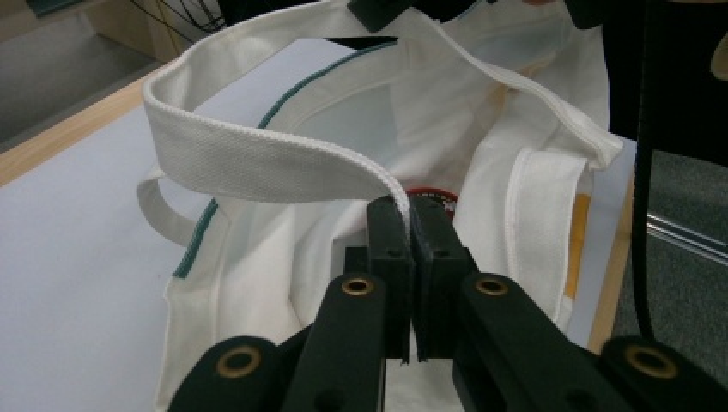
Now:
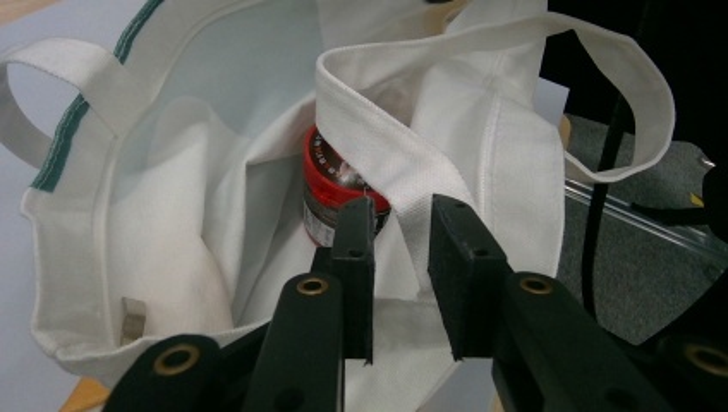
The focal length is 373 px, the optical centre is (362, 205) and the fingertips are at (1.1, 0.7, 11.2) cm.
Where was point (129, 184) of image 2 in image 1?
[237, 261]
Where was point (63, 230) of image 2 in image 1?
[188, 308]
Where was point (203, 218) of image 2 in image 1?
[290, 285]
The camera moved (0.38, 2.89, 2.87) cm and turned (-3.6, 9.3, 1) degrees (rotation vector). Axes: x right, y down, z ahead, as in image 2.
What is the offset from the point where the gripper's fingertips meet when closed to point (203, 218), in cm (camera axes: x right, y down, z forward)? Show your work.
Same point in image 1: (290, 285)
Lens distortion: small
Corrected for the turn = (290, 285) rotated by (3.6, -9.3, -1) degrees = (227, 266)
Disparity in y = 266 − 218 = 48 px
Pixels from centre = 266 − 205 = 61 px
Depth = (focal length × move down − pixels from centre × move ahead) / disparity = (373 × 2.89 − 61 × 2.87) / 48 = (1077.97 − 175.07) / 48 = 902.9 / 48 = 18.8 cm
Right of the camera = (x − centre x) × depth / focal length = (203 − 362) × 18.8 / 373 = -8.0 cm
Down from the camera = (y − centre y) × depth / focal length = (218 − 205) × 18.8 / 373 = 0.7 cm
Offset = (right, down, depth) − fingertips = (-8.0, 0.7, 18.8) − (1.1, 0.7, 11.2) = (-9.1, 0.0, 7.6) cm
Between the fingers? no
